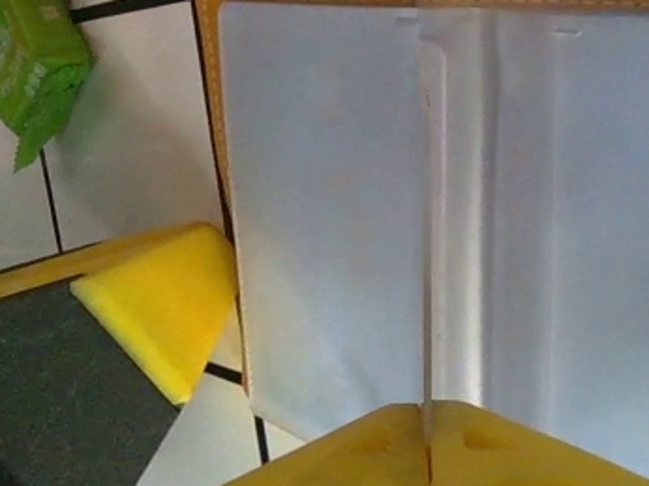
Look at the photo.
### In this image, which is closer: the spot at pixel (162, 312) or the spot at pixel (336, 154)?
the spot at pixel (336, 154)

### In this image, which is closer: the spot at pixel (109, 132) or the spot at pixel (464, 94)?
the spot at pixel (464, 94)

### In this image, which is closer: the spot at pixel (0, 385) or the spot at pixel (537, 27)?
the spot at pixel (537, 27)

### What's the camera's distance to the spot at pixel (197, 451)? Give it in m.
about 0.233 m

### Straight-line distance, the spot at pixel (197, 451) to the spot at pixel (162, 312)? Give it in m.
about 0.084 m

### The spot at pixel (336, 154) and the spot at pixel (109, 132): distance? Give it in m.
about 0.106 m

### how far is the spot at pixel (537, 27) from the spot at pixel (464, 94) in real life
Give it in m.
about 0.017 m

